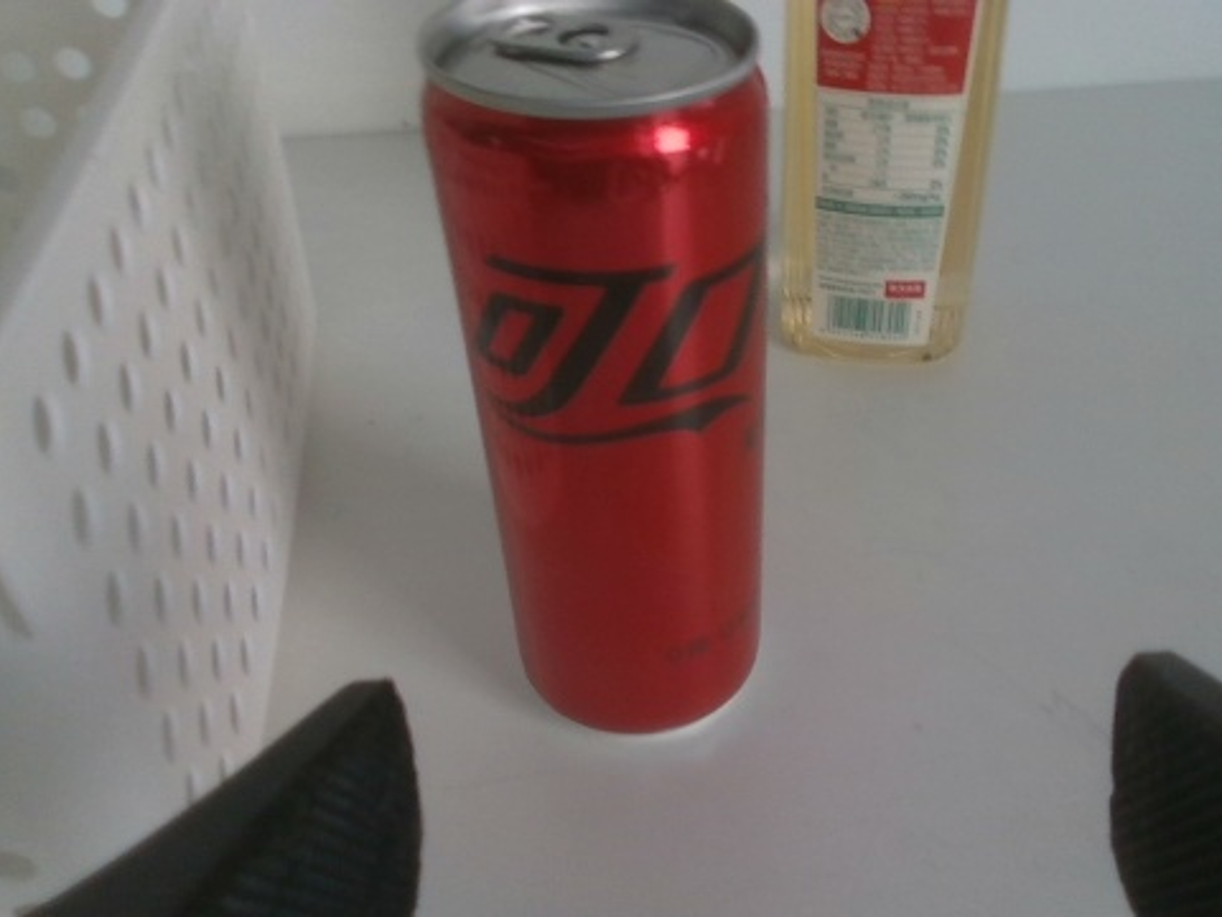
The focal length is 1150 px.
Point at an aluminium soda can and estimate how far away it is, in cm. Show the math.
Location: (625, 383)
Endpoints: (469, 366), (765, 366)
Apparent size = 765 - 469 = 296 px
Real size ~ 5.2 cm
Depth = focal length * real size / apparent size = 1150 * 5.2 / 296 = 20.2 cm
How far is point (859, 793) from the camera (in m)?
0.25
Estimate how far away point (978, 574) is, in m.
0.30
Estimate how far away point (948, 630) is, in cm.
28.4
